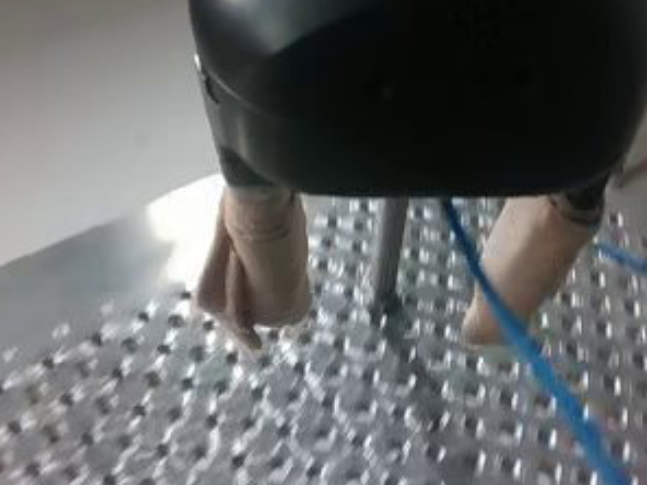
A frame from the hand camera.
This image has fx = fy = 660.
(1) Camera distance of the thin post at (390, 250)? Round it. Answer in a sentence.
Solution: The thin post at (390, 250) has a depth from the camera of 27 cm.
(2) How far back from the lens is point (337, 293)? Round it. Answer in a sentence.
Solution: The depth at point (337, 293) is 30 cm.
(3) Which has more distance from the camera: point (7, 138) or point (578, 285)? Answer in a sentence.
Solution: Of point (578, 285) and point (7, 138), the one sitting further away is point (7, 138).
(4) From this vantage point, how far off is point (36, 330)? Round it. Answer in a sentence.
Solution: The camera sees point (36, 330) at a depth of 28 cm.
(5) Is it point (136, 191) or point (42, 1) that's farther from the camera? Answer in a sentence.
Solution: In this photo, of point (136, 191) and point (42, 1), the more distant one is point (42, 1).
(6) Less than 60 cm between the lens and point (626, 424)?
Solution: Yes
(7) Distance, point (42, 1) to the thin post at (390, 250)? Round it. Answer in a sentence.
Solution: Taking depth into account, point (42, 1) and the thin post at (390, 250) are 33 cm apart.
